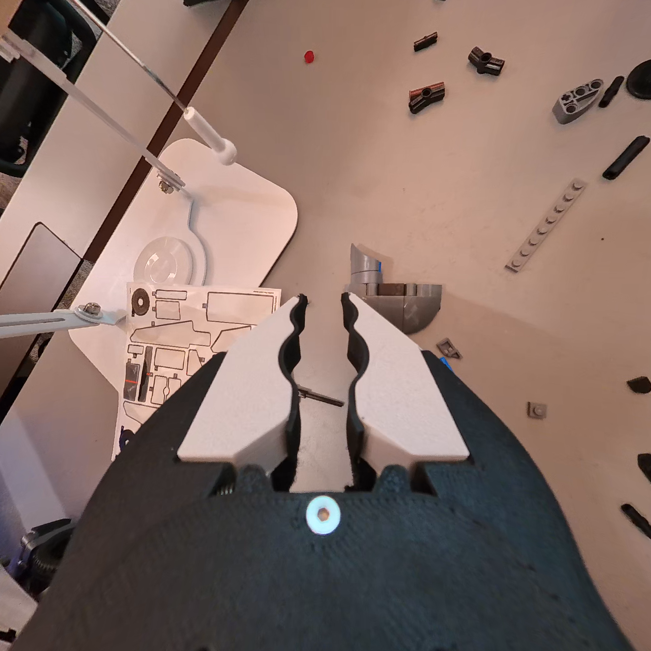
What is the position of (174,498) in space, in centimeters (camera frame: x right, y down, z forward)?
(-3.0, 3.5, 5.5)

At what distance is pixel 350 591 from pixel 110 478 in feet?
0.17

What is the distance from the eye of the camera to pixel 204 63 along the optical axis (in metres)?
0.27

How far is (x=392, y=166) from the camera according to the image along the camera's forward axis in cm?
20.2

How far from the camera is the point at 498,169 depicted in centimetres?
18.1

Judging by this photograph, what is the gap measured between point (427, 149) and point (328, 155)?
7.4 centimetres

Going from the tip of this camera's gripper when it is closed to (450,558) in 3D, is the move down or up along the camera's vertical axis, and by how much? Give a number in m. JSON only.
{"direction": "down", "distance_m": 0.053}

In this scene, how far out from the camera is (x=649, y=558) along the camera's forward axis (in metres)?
0.14

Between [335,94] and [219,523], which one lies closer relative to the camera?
[219,523]

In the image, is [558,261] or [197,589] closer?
[197,589]

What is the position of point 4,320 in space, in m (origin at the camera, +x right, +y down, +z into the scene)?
(-0.209, -0.003, 0.177)

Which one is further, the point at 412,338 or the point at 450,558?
the point at 412,338

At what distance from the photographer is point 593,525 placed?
0.484ft

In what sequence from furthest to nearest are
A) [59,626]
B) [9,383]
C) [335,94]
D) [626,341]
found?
[9,383]
[335,94]
[626,341]
[59,626]

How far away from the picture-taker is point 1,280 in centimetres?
31.8

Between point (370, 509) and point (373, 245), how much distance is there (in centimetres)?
17.8

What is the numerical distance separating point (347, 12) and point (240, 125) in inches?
4.92

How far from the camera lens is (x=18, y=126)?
76.3 cm

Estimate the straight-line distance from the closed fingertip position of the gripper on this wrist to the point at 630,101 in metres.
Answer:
0.22

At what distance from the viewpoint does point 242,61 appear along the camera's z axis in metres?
0.25

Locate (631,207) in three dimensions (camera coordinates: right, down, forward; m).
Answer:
(0.177, -0.069, 0.158)

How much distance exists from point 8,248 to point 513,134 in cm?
51.9

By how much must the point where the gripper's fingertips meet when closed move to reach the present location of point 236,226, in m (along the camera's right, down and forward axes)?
(-0.075, -0.068, 0.079)

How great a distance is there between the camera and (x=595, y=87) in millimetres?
168

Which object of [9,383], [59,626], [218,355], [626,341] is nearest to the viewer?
[59,626]

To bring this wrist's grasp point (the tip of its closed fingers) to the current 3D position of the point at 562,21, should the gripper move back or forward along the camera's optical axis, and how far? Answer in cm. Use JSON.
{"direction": "forward", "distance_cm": 2.7}

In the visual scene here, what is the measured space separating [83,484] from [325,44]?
17.39 inches
